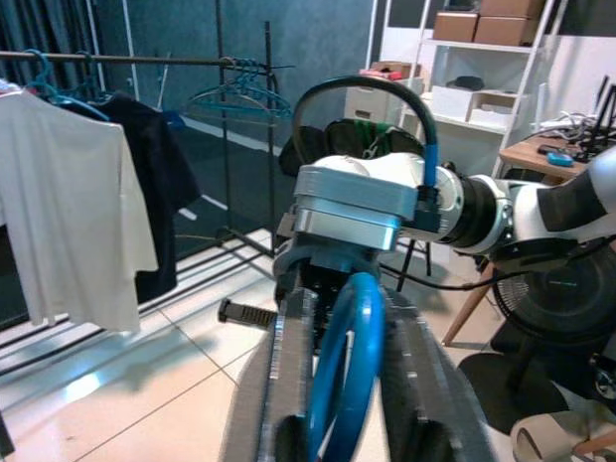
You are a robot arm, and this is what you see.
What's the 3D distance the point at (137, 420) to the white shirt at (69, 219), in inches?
22.3 inches.
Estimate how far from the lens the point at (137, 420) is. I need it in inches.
42.6 inches.
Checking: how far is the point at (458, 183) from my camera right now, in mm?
347 millimetres.
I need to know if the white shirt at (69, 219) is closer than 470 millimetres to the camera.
No.
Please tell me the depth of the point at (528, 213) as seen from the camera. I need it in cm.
36.6 centimetres.
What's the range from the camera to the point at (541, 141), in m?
1.494 metres.
